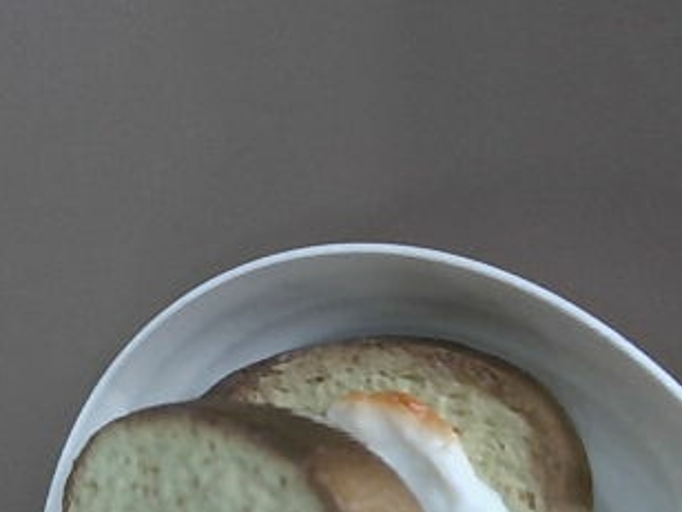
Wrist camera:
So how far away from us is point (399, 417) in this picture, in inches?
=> Looks like 8.4 inches.
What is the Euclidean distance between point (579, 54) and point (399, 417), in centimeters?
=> Roughly 8.5 centimeters in a straight line.
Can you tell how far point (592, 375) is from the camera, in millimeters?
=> Its depth is about 206 millimeters.
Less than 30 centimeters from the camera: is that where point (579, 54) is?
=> yes
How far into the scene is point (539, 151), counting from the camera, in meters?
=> Depth: 0.226 meters.
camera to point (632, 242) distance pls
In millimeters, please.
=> About 215 millimeters from the camera.
